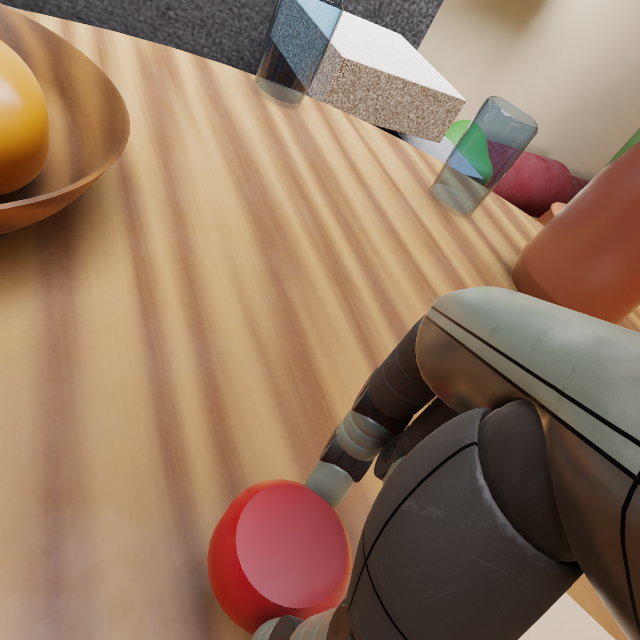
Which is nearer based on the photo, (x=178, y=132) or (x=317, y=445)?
(x=317, y=445)

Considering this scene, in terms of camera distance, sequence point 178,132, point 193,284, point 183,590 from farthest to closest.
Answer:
1. point 178,132
2. point 193,284
3. point 183,590

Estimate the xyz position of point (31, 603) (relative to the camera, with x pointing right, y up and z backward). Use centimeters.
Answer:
(-10.5, -10.4, -18.3)

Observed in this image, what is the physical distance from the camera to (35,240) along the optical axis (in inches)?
11.74

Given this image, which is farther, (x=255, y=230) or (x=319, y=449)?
(x=255, y=230)

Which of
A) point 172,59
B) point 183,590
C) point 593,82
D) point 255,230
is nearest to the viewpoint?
point 183,590

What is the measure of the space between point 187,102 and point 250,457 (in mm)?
385

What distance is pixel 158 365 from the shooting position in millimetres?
275

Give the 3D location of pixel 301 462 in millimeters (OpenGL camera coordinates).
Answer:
(-10, -77, -272)

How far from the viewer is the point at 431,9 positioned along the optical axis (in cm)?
111.1

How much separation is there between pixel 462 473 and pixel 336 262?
13.30 inches

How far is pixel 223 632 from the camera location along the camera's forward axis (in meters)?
0.202

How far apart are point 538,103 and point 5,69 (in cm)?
200.1

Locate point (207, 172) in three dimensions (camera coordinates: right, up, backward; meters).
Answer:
(-0.096, 0.126, -0.427)

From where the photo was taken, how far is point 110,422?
24.2cm

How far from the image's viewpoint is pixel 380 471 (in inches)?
7.34

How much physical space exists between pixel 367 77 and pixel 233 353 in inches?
26.33

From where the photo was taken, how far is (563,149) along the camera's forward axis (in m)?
2.113

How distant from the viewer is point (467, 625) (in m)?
0.088

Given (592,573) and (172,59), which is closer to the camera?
(592,573)

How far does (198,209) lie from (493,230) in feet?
1.236

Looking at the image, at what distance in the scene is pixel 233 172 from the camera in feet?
1.459

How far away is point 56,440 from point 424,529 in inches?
7.64
